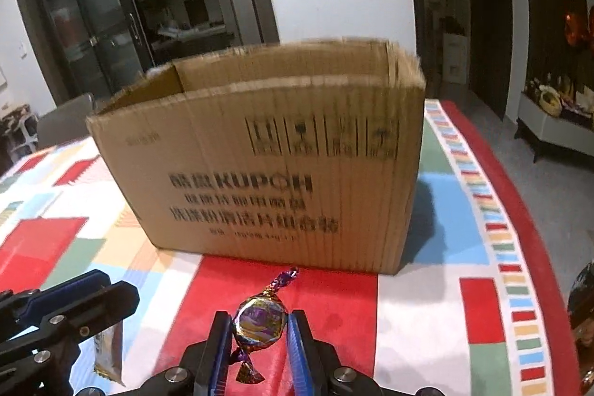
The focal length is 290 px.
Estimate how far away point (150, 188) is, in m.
0.218
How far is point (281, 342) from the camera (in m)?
0.198
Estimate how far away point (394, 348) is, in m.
0.175
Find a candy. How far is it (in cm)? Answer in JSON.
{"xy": [261, 316], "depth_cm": 11.6}
